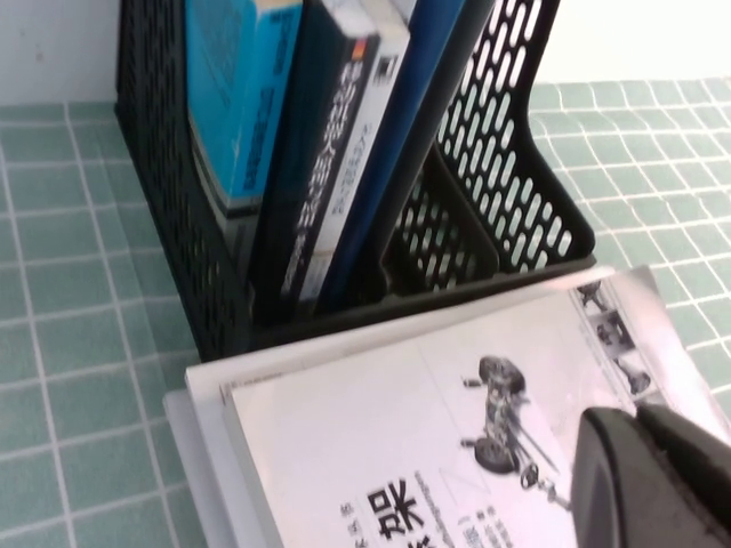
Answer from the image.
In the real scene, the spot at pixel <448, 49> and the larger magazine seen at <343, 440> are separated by 18.1 centimetres, point to point.
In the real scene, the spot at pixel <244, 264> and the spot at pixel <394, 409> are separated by 12.7 centimetres, point to point.
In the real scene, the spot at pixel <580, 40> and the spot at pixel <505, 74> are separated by 26.9 centimetres, point to point.
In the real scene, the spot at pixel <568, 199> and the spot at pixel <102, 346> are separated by 32.9 centimetres, point to point.
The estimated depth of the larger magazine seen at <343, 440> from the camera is 33.0 centimetres.
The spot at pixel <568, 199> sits 49.9 centimetres from the camera.
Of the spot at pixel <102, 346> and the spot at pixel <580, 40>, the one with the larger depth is the spot at pixel <580, 40>.
